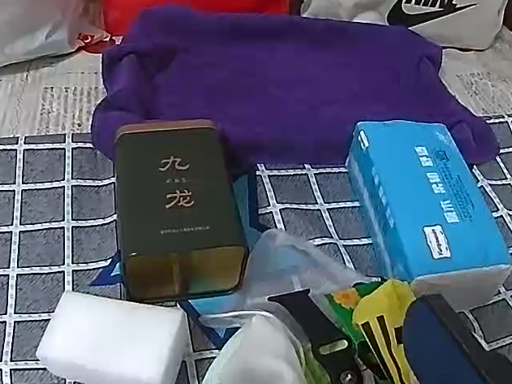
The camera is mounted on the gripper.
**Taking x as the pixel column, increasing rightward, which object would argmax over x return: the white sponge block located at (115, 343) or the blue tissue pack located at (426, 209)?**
the blue tissue pack

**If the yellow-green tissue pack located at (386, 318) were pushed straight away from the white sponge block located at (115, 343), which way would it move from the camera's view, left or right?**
right

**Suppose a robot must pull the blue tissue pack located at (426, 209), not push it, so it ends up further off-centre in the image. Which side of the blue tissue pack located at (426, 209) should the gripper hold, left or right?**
right

